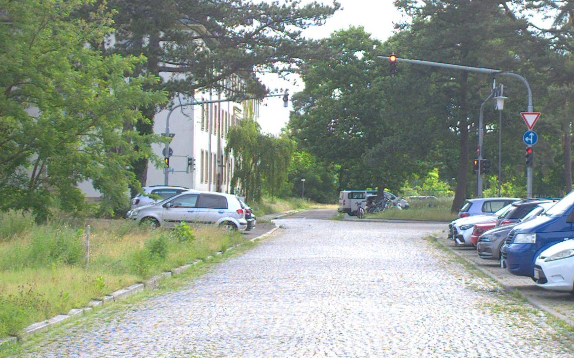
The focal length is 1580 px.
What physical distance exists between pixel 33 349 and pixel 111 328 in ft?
8.49

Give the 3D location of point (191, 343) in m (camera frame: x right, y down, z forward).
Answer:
(-0.98, 1.69, 16.29)

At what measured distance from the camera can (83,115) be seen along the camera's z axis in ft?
159

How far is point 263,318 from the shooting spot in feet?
64.4

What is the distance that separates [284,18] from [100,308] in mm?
51301

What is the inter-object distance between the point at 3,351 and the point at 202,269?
16.9m

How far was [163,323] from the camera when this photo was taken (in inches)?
755

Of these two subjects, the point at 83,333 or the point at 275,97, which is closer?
the point at 83,333

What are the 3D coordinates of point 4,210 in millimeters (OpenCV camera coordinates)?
(-8589, 971, 48379)

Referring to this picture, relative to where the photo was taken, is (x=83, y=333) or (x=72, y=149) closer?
(x=83, y=333)

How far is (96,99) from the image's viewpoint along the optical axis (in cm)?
4779

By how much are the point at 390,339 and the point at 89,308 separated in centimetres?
504

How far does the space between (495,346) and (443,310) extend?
5332 millimetres

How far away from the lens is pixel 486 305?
23249 millimetres

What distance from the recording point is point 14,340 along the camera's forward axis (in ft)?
51.6

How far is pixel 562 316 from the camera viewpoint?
2158 cm

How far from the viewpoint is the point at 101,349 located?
15784mm

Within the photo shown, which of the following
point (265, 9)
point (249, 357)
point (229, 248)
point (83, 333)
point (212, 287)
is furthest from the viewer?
point (265, 9)

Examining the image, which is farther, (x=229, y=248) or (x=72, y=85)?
(x=72, y=85)

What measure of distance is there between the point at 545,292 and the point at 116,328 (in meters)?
10.7

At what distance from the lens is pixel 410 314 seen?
20358 mm

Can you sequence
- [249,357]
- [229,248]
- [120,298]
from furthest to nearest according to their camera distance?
[229,248]
[120,298]
[249,357]

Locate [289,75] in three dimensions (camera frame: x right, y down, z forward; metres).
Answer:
(0.11, -4.43, 67.73)
